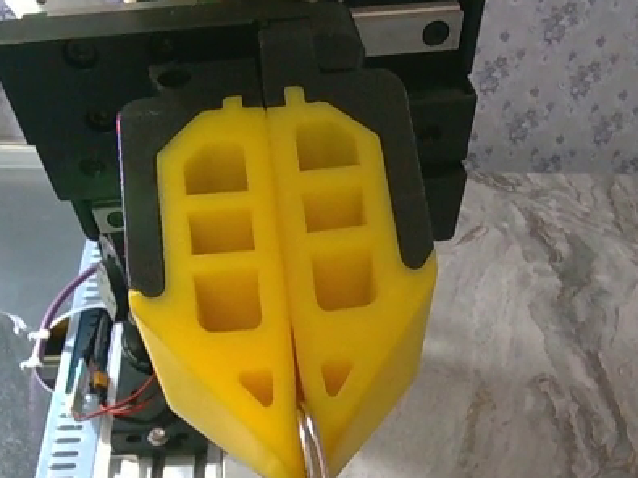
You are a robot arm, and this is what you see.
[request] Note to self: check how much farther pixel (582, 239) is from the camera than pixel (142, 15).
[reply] About 553 mm.
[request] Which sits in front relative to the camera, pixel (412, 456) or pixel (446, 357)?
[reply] Pixel (412, 456) is nearer the lens.
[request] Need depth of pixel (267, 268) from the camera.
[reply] About 103 mm from the camera.
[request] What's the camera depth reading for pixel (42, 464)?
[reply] Around 436 mm.
